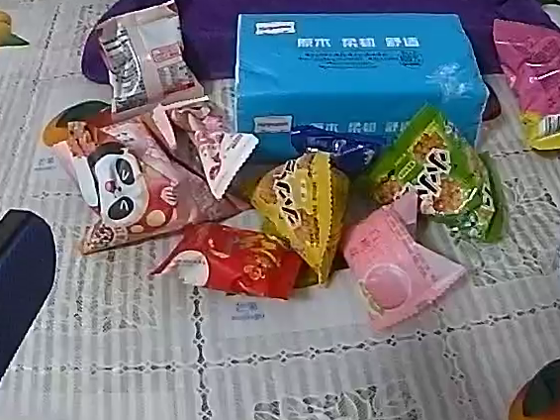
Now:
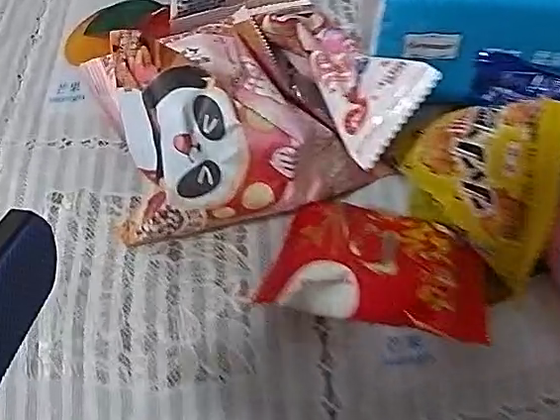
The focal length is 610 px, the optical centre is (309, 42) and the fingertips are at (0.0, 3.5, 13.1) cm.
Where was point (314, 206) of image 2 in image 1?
[193, 225]
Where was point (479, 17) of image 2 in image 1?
[305, 103]
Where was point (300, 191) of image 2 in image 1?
[182, 215]
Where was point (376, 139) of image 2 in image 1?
[223, 182]
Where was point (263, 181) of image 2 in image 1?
[158, 209]
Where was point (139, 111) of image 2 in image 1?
[86, 170]
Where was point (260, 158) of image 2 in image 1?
[155, 194]
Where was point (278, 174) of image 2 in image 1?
[166, 204]
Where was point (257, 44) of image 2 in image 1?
[157, 127]
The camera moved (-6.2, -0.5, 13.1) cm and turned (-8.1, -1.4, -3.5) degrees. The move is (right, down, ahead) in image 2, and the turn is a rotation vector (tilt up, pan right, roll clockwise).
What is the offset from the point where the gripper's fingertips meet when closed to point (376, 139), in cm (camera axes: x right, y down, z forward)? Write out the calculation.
Same point in image 1: (223, 182)
Lens distortion: small
With the camera's turn undone = (223, 182) rotated by (8.1, 1.4, 3.5) degrees = (234, 88)
Shift in x = 234 - 376 = -142 px
Pixels from centre = 234 - 309 = -75 px
Depth = (focal length * move right - pixels from centre * move ahead) / shift = (610 * (-6.2) - (-75) * 13.1) / (-142) = (-3782 - (-982.5)) / (-142) = -2799.5 / (-142) = 19.7 cm
Right of the camera = (x - centre x) * depth / focal length = (376 - 309) * 19.7 / 610 = 2.2 cm
Down from the camera = (y - centre y) * depth / focal length = (139 - 42) * 19.7 / 610 = 3.1 cm
From the fingertips = (right, down, depth) - fingertips = (2.2, 3.1, 19.7) - (0.0, 3.5, 13.1) = (2.2, -0.4, 6.6) cm
Between the fingers? no
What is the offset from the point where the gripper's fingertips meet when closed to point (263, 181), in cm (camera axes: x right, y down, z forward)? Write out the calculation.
Same point in image 1: (158, 209)
Lens distortion: too large to triangulate
Estimated depth ~ 19.2 cm
Right of the camera = (x - centre x) * depth / focal length = (263 - 309) * 19.2 / 610 = -1.4 cm
Down from the camera = (y - centre y) * depth / focal length = (181 - 42) * 19.2 / 610 = 4.4 cm
From the fingertips = (right, down, depth) - fingertips = (-1.4, 4.4, 19.2) - (0.0, 3.5, 13.1) = (-1.4, 0.9, 6.1) cm
Between the fingers? no
